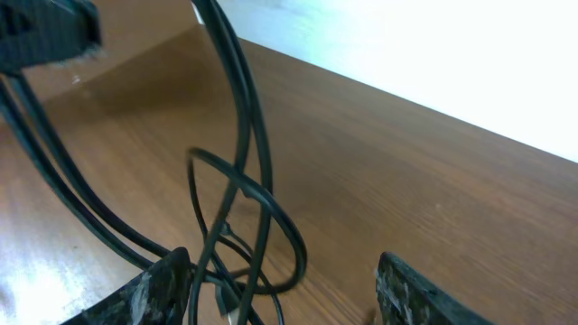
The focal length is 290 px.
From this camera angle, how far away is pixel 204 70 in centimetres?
77.8

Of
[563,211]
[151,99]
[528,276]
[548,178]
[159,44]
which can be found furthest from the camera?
[159,44]

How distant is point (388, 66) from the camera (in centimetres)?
57.7

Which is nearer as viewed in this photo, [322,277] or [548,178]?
[322,277]

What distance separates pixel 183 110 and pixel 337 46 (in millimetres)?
372

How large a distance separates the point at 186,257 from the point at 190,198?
430mm

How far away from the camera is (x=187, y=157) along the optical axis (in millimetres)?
554

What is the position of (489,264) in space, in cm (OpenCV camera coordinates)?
(25.5, 12.9, 36.4)

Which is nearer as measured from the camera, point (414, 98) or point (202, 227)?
point (202, 227)

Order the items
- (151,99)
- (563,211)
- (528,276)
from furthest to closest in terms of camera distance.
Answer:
(151,99) → (563,211) → (528,276)

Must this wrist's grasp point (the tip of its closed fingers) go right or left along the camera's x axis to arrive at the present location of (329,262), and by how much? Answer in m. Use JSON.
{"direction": "right", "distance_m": 0.057}

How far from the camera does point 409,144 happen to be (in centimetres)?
51.2

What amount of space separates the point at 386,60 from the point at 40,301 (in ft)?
2.266

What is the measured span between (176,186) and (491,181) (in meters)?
0.512

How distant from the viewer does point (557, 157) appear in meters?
0.454

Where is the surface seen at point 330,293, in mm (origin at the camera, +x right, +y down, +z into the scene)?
(54, 166, 366)

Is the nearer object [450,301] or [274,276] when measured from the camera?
[450,301]

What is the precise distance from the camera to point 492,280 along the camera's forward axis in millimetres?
351

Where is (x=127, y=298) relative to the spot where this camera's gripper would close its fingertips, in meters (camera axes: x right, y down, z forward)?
(-0.034, -0.005, -0.032)

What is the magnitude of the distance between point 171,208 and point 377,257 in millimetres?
333

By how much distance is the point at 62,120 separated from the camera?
0.707m

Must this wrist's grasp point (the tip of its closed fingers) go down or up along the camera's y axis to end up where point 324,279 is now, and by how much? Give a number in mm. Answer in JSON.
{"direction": "down", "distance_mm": 118}

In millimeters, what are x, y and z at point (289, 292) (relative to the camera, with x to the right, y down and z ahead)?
(3, 167, 373)

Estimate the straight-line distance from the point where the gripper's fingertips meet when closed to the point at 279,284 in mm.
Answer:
303

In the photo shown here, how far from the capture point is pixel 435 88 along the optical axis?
53.3cm

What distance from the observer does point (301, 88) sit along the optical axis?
2.182ft

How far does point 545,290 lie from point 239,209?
0.403 m
